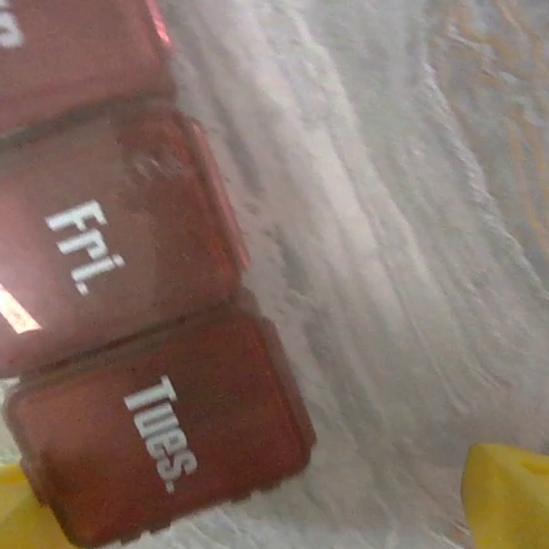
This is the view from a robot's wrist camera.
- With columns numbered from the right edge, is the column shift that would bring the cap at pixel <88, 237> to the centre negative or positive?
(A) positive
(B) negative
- B
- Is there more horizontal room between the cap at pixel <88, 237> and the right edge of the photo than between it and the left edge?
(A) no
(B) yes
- B
